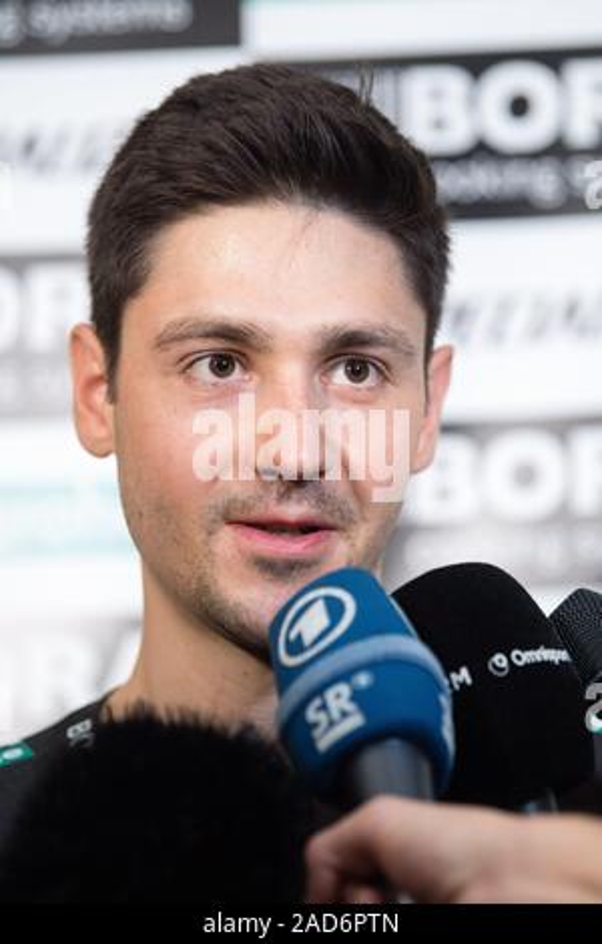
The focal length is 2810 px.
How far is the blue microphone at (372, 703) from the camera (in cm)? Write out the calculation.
Edges: (354, 568), (354, 807)
Actual span parallel to the image plane ~ 8.4 cm
Span in pixels = 807 - 568 = 239 px
Distance from the camera = focal length * actual span / span in pixels = 2810 * 8.4 / 239 = 98.8 cm
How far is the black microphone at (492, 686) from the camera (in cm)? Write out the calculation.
Edges: (467, 563), (534, 809)
Actual span parallel to the image plane ~ 9.9 cm
Span in pixels = sqrt((534 - 467)**2 + (809 - 563)**2) = 255 px
Distance from the camera = focal length * actual span / span in pixels = 2810 * 9.9 / 255 = 109.1 cm
